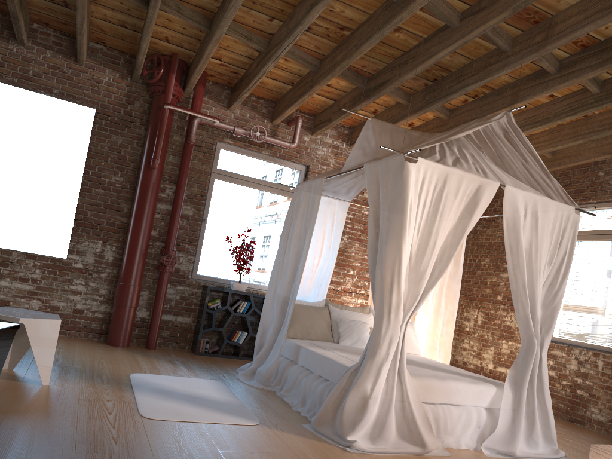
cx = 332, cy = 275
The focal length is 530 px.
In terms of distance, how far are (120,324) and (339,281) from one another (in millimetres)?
2959

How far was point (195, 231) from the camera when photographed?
6.61 meters

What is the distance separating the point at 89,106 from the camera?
619cm

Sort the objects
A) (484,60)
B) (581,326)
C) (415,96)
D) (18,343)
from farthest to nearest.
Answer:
(581,326) > (415,96) > (484,60) > (18,343)

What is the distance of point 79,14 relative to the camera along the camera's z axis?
4872mm

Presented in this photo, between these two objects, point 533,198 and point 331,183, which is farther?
point 331,183

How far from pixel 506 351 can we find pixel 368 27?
15.5 feet

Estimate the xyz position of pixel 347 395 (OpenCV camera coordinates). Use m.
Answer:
(0.11, 0.85, 3.71)

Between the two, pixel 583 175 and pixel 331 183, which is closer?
pixel 331 183

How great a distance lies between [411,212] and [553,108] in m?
2.97

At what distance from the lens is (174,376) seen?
4956 millimetres

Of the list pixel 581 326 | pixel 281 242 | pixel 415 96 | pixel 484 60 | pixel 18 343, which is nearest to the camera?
pixel 18 343

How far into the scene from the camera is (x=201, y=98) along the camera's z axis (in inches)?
249

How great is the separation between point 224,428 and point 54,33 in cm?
498

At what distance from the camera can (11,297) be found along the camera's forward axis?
581 centimetres

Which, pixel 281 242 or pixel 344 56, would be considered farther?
pixel 281 242

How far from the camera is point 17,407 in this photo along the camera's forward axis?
323cm

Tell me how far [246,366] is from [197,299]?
144 centimetres

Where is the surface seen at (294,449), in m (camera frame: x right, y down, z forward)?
(-0.23, 1.11, 3.36)

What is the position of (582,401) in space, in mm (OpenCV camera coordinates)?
(2925, 1480, 6150)

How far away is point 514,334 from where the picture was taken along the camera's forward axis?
7.27 metres

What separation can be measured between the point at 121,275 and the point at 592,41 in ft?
17.4

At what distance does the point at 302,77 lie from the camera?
6096mm
